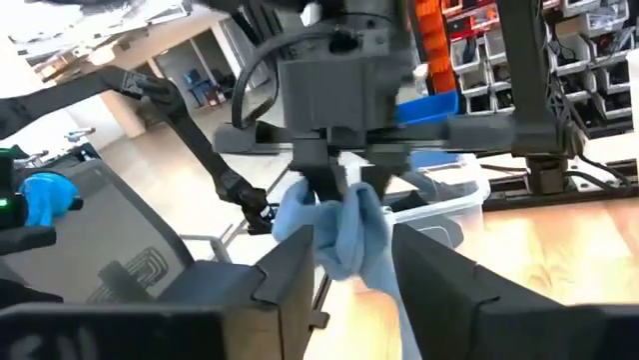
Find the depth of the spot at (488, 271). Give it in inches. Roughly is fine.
~3 in
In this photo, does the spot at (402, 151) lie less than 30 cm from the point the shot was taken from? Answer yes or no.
yes
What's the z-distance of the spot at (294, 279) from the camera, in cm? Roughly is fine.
~7 cm
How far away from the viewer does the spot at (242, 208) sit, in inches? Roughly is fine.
~31 in
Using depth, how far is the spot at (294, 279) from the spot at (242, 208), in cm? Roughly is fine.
~75 cm
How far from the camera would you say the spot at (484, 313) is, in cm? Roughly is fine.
~6 cm
